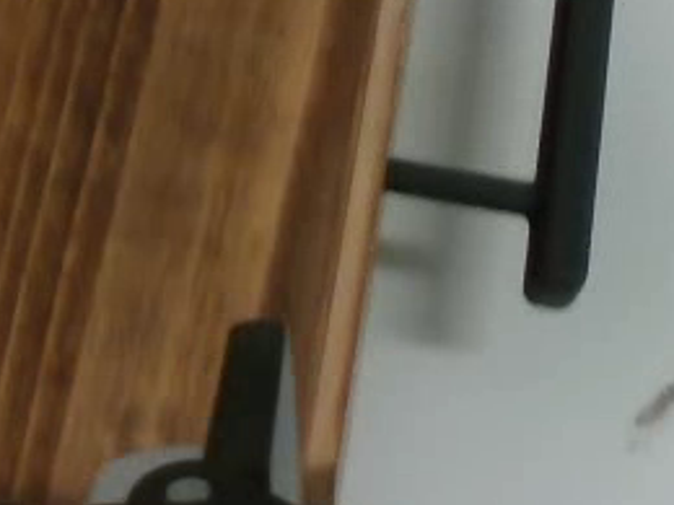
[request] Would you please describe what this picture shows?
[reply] The picture shows a close, slightly blurry view of a brown wooden object with a black bar handle on its side, above a pale surface, with a dark gripper finger at the bottom.
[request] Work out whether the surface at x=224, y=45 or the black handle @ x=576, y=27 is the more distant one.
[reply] black handle @ x=576, y=27
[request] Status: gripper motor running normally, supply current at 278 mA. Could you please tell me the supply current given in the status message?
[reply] 278 mA
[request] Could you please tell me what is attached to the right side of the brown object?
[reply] A black bar-shaped handle is attached to the right side of the brown object.
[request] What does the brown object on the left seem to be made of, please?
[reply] Wood
